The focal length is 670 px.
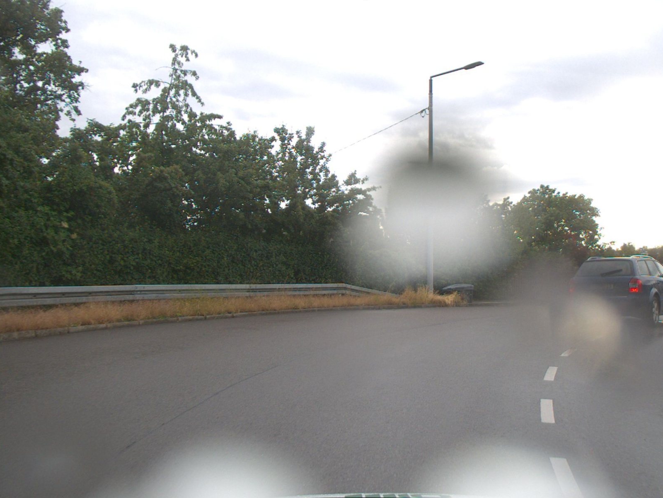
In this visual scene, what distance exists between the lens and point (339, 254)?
79.3 feet

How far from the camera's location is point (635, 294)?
1295 centimetres

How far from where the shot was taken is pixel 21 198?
60.2 feet

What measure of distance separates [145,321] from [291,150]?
12.1 metres

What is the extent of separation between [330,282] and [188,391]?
16.7 metres

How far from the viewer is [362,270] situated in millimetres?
27074

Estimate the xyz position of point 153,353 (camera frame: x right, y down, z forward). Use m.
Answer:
(-2.55, 1.42, 9.74)

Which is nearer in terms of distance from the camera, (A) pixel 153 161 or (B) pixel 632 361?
(B) pixel 632 361

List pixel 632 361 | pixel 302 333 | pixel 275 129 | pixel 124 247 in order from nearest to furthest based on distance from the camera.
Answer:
pixel 632 361 → pixel 302 333 → pixel 124 247 → pixel 275 129

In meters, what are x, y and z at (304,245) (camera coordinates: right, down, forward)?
(-0.94, -0.10, 23.85)

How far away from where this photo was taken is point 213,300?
1635 centimetres

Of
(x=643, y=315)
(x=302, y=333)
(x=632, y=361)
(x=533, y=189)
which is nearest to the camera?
(x=632, y=361)

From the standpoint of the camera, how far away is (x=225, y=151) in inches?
791

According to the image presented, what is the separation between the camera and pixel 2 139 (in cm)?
1449

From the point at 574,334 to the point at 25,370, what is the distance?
29.8 ft

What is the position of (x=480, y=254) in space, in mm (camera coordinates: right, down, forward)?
(6687, 231, 29785)

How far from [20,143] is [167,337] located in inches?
238

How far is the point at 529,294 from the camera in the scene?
3056 cm

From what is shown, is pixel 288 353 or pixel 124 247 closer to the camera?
pixel 288 353

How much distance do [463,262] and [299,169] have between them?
858 centimetres

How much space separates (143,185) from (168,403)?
15.6m

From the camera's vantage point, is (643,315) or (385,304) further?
(385,304)

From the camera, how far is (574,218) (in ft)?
173
